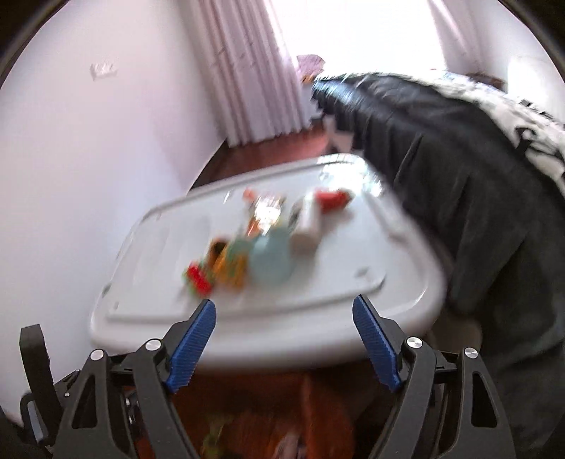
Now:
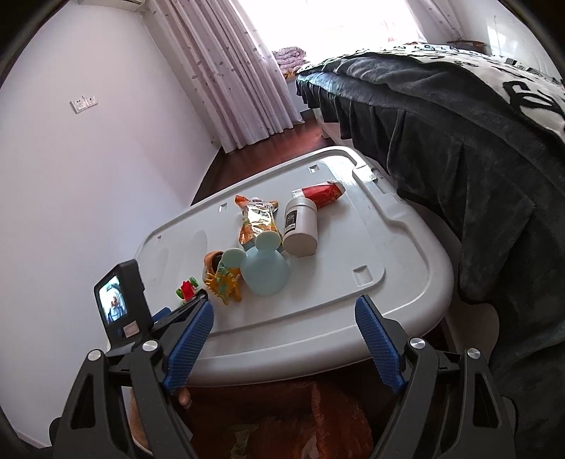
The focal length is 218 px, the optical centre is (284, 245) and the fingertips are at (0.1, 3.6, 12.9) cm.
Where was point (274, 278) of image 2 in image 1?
[277, 271]
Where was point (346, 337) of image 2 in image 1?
[344, 333]
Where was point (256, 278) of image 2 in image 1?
[260, 269]
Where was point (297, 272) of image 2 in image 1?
[300, 268]
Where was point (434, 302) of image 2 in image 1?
[426, 310]
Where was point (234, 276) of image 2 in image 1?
[239, 265]
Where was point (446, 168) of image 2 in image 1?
[450, 193]
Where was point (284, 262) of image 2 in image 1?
[288, 257]
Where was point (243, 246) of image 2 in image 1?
[251, 238]
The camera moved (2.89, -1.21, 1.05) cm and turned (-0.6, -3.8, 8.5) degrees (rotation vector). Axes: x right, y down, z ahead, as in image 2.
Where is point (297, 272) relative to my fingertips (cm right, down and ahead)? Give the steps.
In image 1: (300, 268)
Lens distortion: small
Without the rotation = (300, 268) rotated by (0.6, 3.8, -8.5) degrees = (318, 262)
Parallax in x = 318 - 297 = 21 px
Pixels from centre = 318 - 284 = 34 px
Depth = (focal length × move right - pixels from centre × move ahead) / parallax = (218 × 2.89 - 34 × 1.05) / 21 = (630.02 - 35.7) / 21 = 594.32 / 21 = 28.3 cm
Right of the camera = (x - centre x) × depth / focal length = (297 - 284) × 28.3 / 218 = 1.7 cm
Down from the camera = (y - centre y) × depth / focal length = (272 - 245) × 28.3 / 218 = 3.5 cm
From the fingertips = (right, down, depth) - fingertips = (1.7, 3.5, 28.3) - (0.1, 3.6, 12.9) = (1.6, -0.1, 15.4) cm
Between the fingers? no
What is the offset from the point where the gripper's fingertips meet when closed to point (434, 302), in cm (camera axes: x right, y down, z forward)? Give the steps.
In image 1: (426, 310)
Lens distortion: too large to triangulate
Depth by eye ≈ 17.7 cm
Right of the camera ≈ 15.2 cm
Down from the camera ≈ 5.7 cm
From the fingertips = (right, down, depth) - fingertips = (15.2, 5.7, 17.7) - (0.1, 3.6, 12.9) = (15.1, 2.1, 4.8) cm
Between the fingers? no
